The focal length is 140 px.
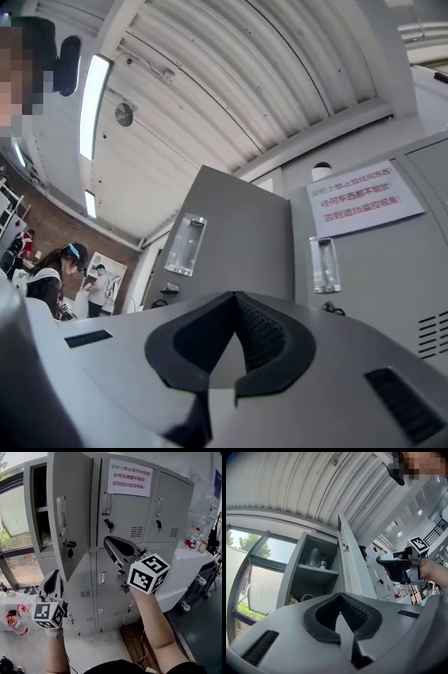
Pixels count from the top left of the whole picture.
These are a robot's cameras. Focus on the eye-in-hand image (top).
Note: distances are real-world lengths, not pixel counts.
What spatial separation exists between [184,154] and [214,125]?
0.52m

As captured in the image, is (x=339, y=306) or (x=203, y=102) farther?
(x=203, y=102)

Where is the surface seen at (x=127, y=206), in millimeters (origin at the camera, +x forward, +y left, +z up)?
(2669, 2041, 358)

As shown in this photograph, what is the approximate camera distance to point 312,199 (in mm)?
279

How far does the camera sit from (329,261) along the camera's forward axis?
197 millimetres

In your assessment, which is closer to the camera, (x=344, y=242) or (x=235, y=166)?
(x=344, y=242)

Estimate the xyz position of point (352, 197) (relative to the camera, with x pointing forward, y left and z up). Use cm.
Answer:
(20.9, -25.6, 5.4)

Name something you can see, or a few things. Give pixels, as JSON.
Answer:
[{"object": "open door", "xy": [224, 235]}]

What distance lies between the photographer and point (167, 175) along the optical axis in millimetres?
1812

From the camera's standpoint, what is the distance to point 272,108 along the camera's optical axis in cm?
93.8

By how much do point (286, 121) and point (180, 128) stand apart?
1.03 meters

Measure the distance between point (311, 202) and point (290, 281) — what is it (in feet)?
0.60

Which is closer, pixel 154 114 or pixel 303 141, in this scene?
pixel 303 141

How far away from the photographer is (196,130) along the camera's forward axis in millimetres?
1229

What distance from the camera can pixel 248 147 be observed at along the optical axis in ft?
4.24

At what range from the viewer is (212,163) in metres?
1.54

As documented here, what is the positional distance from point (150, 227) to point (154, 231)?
170 mm

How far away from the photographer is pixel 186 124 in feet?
3.90
